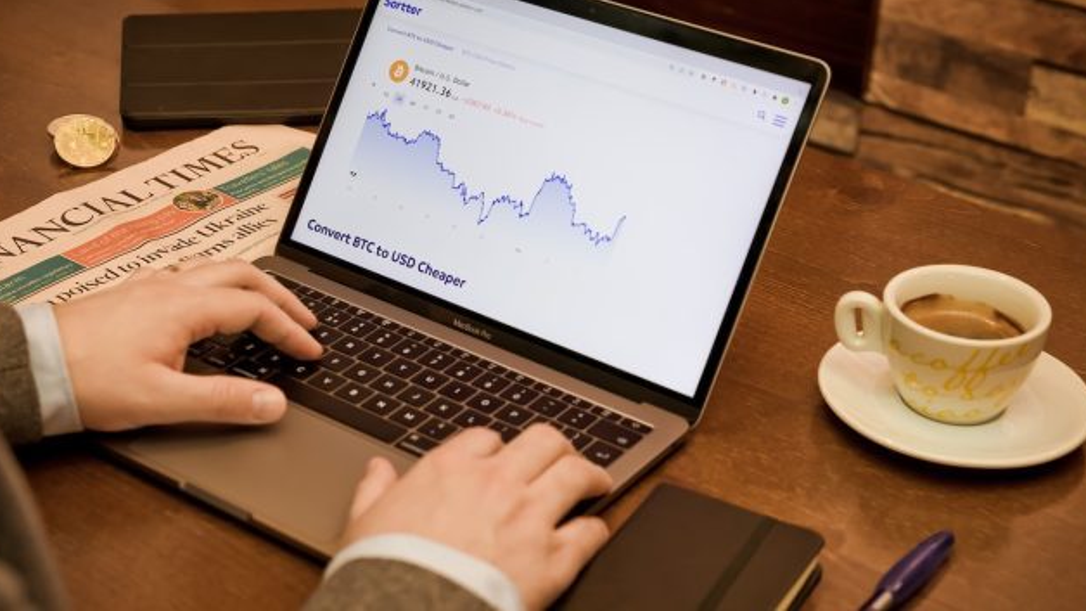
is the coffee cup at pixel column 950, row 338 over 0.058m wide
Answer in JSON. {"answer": true}
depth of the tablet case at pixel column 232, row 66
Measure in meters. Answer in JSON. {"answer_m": 1.57}
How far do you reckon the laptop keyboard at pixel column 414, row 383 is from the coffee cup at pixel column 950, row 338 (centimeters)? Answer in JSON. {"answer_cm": 29}
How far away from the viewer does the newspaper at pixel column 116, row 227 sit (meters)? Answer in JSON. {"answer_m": 1.37}
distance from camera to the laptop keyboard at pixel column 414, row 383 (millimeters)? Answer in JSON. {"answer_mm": 1185}
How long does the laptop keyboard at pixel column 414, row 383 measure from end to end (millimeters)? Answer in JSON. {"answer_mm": 256}
